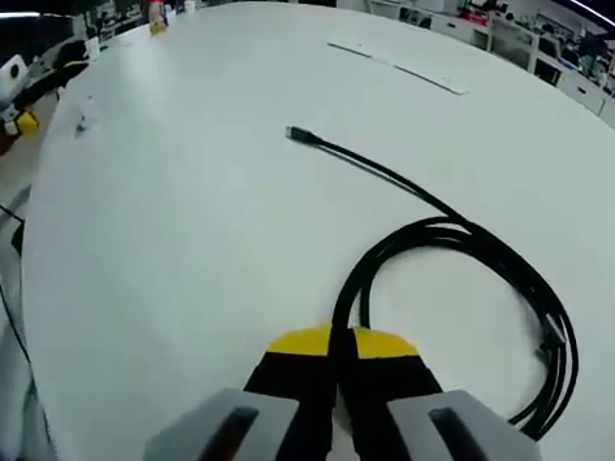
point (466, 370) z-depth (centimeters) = 11.4
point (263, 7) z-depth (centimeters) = 104.8
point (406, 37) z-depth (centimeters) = 59.6
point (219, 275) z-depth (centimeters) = 15.4
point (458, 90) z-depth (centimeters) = 34.1
